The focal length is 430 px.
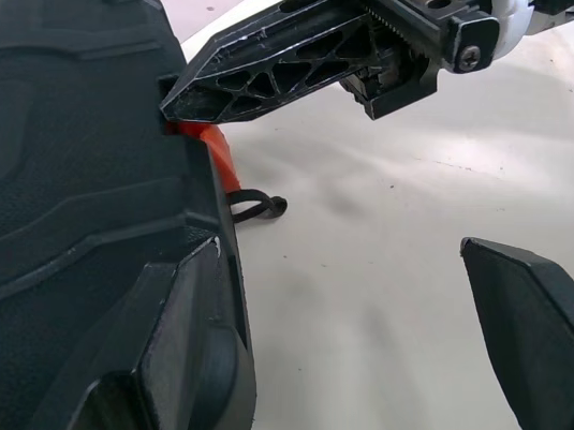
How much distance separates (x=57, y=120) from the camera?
0.144m

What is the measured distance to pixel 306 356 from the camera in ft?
0.467

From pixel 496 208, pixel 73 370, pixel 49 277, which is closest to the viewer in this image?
pixel 73 370

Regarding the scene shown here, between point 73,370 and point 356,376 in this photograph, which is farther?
point 356,376

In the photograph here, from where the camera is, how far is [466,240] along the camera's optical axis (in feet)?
0.352

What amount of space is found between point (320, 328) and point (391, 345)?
0.083 feet

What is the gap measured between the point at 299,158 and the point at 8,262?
13.3 centimetres

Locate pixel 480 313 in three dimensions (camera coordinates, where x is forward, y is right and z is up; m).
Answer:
(0.095, 0.045, -0.023)

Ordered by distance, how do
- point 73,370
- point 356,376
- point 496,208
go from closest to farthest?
point 73,370 → point 356,376 → point 496,208

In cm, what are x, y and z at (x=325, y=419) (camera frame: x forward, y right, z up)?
(12.8, 1.2, -6.4)

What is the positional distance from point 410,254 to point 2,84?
164 mm

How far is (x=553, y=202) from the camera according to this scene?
0.608ft

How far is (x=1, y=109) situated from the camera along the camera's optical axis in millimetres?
148

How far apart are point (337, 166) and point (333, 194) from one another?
0.019 metres

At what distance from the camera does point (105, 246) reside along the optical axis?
11.1 cm

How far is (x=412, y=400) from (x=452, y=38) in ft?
0.348

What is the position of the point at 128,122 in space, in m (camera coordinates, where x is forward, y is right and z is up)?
(0.142, -0.052, 0.030)

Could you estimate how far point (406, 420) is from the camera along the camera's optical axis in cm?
12.5

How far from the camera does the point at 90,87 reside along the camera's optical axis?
0.508 feet

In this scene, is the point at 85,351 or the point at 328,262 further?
the point at 328,262

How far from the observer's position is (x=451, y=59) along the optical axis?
0.352 ft

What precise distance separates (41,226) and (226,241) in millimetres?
49
